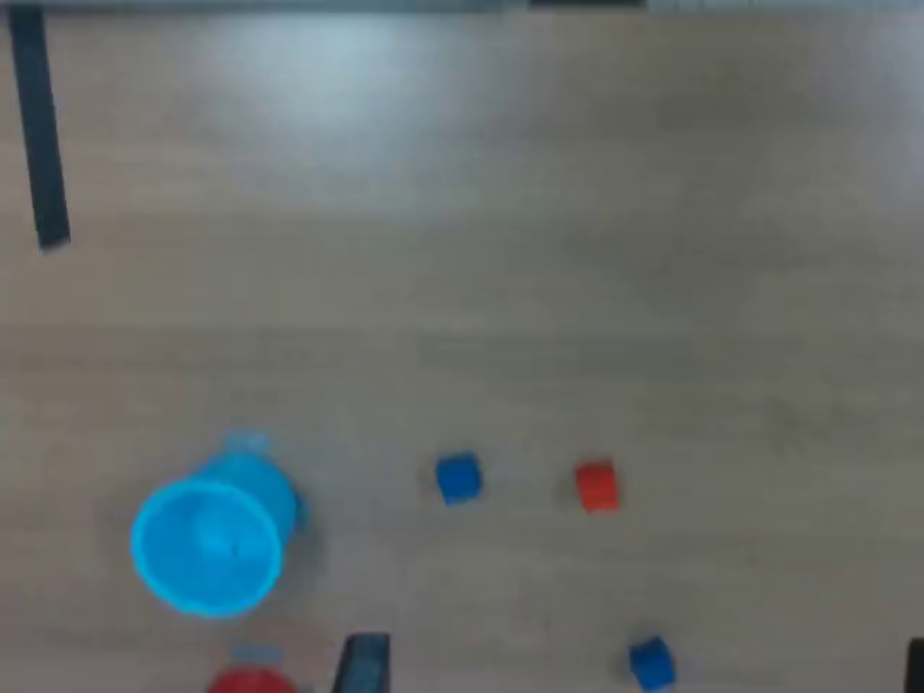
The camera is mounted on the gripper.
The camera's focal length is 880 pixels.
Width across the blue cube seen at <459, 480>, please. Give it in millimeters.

30 mm

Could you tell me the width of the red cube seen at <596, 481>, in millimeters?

25 mm

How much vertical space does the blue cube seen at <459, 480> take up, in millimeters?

28 mm

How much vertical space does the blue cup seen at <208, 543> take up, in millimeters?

74 mm

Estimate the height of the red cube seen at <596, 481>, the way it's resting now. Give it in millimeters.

27 mm

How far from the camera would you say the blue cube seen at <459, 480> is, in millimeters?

608 mm

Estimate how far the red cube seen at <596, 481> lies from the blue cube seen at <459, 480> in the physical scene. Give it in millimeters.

94 mm

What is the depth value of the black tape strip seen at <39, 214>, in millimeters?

603 mm

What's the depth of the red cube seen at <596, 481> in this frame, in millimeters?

603 mm

